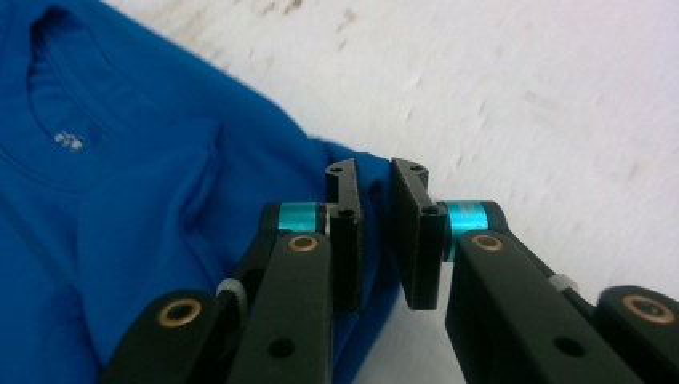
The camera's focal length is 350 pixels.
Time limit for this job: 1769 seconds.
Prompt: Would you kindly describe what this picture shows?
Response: A black two-fingered gripper is positioned around part of a garment lying on a plain surface.

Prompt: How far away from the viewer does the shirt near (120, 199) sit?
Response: 4.7 inches

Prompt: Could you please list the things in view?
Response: In view are a garment, a robot gripper with two jaws, and the pale surface beneath them.

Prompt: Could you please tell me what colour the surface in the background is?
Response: White or off-white

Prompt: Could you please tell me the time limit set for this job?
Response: The time limit for this job is 1769 seconds.

